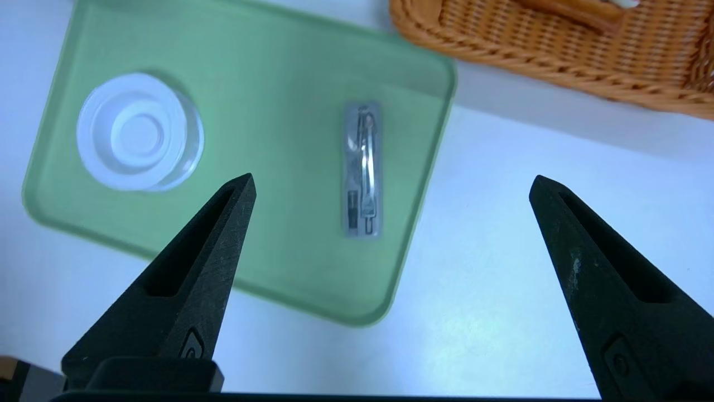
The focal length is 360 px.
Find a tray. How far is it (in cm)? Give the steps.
Position in the image: (268, 84)
Edges: (51, 85), (423, 196)
Size in pixels = sqrt((423 - 51)^2 + (196 - 85)^2) = 388 px
True size ≈ 39.1 cm
Depth = focal length * true size / size in pixels = 360 * 39.1 / 388 = 36.3 cm
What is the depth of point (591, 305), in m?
0.085
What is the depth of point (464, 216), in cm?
33.5
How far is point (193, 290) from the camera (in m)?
0.075
